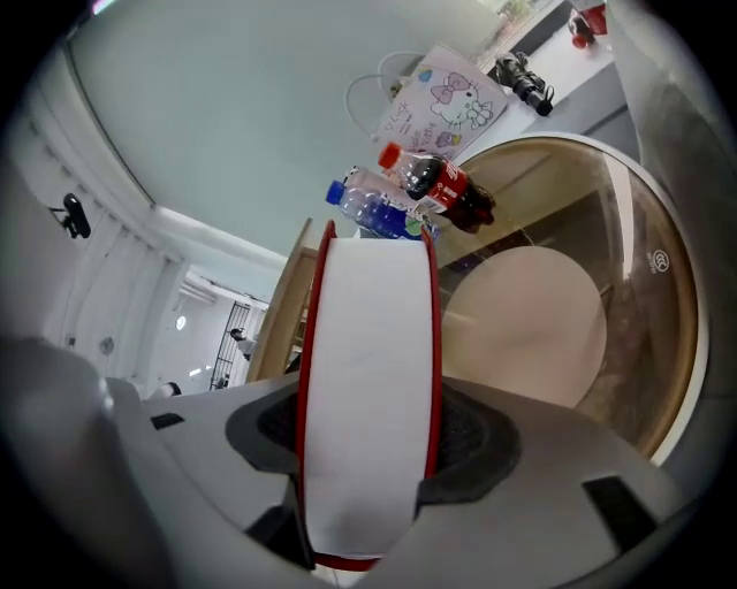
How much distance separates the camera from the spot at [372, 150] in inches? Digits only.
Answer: 22.5
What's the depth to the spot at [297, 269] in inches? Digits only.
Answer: 23.9
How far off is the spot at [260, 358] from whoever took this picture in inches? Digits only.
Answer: 17.6
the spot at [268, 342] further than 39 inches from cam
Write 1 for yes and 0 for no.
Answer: 0
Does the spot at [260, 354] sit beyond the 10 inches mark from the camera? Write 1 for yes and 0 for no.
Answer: 1
